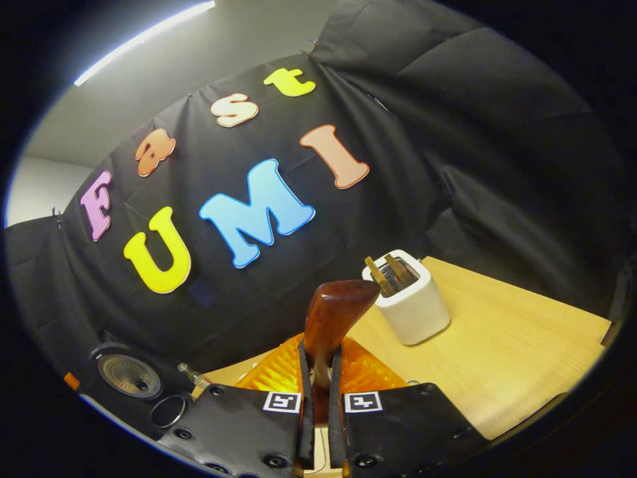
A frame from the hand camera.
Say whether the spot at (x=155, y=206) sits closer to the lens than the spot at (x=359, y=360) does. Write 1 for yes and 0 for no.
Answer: 0
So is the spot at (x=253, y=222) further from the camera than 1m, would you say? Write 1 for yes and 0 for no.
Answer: 0
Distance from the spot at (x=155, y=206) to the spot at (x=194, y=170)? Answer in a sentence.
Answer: The estimated distance from the spot at (x=155, y=206) to the spot at (x=194, y=170) is 0.249m.
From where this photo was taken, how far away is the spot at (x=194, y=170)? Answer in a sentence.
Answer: The camera's distance to the spot at (x=194, y=170) comes out to 0.749m.
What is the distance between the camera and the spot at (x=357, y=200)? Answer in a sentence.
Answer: Relative to the camera, the spot at (x=357, y=200) sits at a depth of 0.835m.
